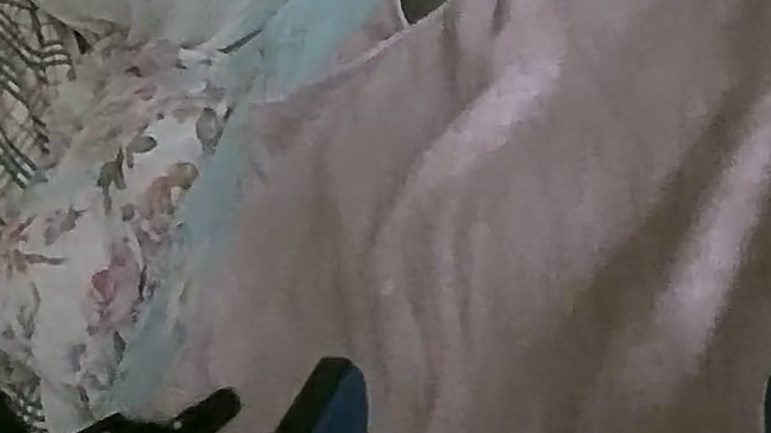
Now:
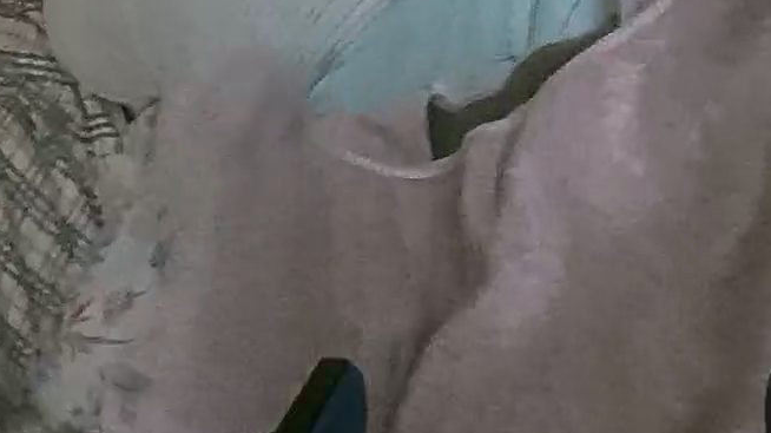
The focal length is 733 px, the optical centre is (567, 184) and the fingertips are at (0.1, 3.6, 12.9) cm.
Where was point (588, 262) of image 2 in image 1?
[591, 54]
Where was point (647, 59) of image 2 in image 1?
out of view
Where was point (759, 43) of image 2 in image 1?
out of view
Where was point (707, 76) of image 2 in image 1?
out of view
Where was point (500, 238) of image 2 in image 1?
[501, 46]
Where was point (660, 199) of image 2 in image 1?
out of view
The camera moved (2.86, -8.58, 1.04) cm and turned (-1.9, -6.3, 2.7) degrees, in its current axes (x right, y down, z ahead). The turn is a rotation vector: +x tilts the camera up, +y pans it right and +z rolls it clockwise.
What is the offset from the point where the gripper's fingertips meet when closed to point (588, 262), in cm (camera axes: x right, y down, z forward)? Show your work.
Same point in image 1: (591, 54)
Lens distortion: small
Without the rotation = (591, 54) rotated by (1.9, 6.3, -2.7) degrees = (666, 24)
Parallax in y = 24 - 262 = -238 px
Pixels from centre = 24 - 184 = -160 px
Depth = (focal length * move down - pixels from centre * move ahead) / parallax = (733 * (-8.58) - (-160) * 1.04) / (-238) = (-6289.14 - (-166.4)) / (-238) = -6122.74 / (-238) = 25.7 cm
Right of the camera = (x - centre x) * depth / focal length = (588 - 567) * 25.7 / 733 = 0.7 cm
Down from the camera = (y - centre y) * depth / focal length = (262 - 184) * 25.7 / 733 = 2.7 cm
Offset = (right, down, depth) - fingertips = (0.7, 2.7, 25.7) - (0.1, 3.6, 12.9) = (0.6, -0.9, 12.8) cm
Between the fingers? no
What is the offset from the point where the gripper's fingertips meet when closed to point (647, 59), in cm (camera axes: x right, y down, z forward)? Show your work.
Same point in image 1: out of view, so can't triangulate
Depth: about 26.6 cm
Right of the camera = (x - centre x) * depth / focal length = (647 - 567) * 26.6 / 733 = 2.9 cm
Down from the camera = (y - centre y) * depth / focal length = (59 - 184) * 26.6 / 733 = -4.5 cm
Offset = (right, down, depth) - fingertips = (2.9, -4.5, 26.6) - (0.1, 3.6, 12.9) = (2.8, -8.1, 13.7) cm
Between the fingers? no
